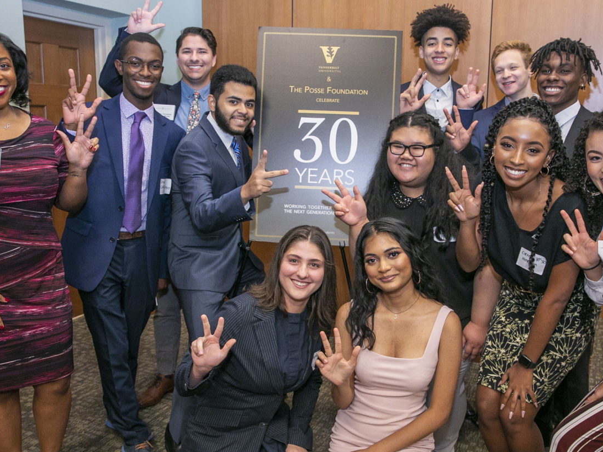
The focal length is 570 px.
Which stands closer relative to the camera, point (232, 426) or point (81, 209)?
point (232, 426)

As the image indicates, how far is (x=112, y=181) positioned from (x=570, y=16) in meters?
3.32

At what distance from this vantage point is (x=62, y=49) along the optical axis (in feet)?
15.0

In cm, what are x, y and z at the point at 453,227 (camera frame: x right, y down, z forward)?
(62, 1, 230)

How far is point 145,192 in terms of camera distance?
2.59m

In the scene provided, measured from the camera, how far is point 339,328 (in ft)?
6.62

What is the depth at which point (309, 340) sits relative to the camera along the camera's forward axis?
2.11 metres

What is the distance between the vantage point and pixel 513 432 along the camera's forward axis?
2028 mm

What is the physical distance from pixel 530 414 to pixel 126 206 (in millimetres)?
1843

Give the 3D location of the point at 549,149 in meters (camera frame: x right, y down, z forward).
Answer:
(0.85, -0.26, 1.95)

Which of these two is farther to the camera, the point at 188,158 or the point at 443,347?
the point at 188,158

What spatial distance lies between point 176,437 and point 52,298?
2.72ft

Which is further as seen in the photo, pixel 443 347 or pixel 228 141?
pixel 228 141

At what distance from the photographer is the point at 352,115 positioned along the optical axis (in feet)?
8.68

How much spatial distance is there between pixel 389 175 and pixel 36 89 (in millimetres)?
3076

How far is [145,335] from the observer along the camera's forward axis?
13.7ft

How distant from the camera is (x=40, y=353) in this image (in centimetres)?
218

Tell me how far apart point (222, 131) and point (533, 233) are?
140 centimetres

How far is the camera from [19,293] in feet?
7.01

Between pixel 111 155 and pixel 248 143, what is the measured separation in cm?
73

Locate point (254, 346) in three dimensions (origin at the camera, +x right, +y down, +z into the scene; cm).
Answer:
(-17, 43, 200)
